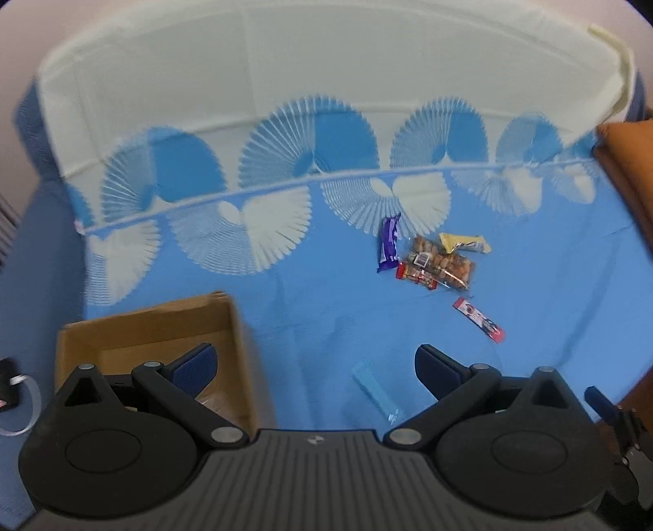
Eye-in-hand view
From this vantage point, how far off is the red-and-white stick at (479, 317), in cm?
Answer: around 45.2 cm
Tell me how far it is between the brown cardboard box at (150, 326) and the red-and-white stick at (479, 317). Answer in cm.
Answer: around 50.8 cm
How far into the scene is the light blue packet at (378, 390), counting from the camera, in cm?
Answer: around 40.6 cm
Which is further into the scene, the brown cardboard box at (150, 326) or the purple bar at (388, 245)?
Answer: the purple bar
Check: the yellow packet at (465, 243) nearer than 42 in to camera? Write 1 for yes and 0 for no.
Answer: 1
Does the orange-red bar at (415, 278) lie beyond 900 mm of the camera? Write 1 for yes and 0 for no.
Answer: 0
